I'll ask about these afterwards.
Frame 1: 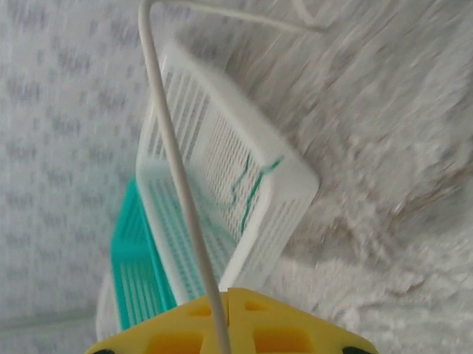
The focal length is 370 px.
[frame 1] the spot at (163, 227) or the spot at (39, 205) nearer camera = spot at (163, 227)
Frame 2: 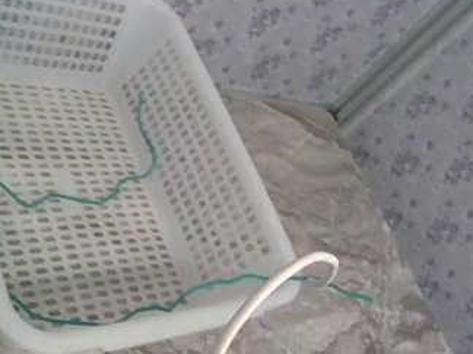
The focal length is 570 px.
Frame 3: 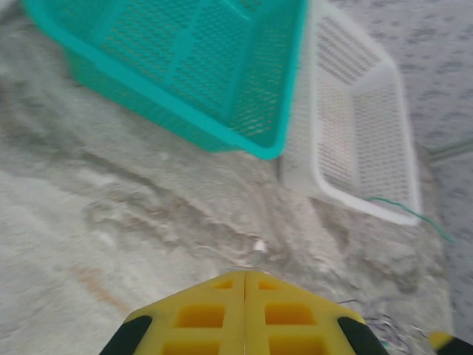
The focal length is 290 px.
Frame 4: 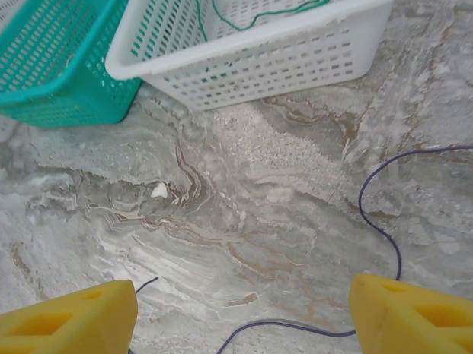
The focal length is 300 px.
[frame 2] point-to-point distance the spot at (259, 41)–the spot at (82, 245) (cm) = 39
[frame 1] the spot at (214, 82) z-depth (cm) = 48
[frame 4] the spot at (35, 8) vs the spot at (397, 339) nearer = spot at (397, 339)
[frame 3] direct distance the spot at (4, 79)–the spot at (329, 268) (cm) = 49
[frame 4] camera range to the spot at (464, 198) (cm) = 20
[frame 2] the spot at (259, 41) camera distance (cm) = 75
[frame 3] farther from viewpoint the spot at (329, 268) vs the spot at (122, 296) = spot at (329, 268)
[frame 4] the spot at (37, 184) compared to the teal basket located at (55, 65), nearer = spot at (37, 184)
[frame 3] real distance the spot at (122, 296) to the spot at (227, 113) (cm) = 27
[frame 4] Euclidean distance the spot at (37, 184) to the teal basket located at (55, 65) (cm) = 23
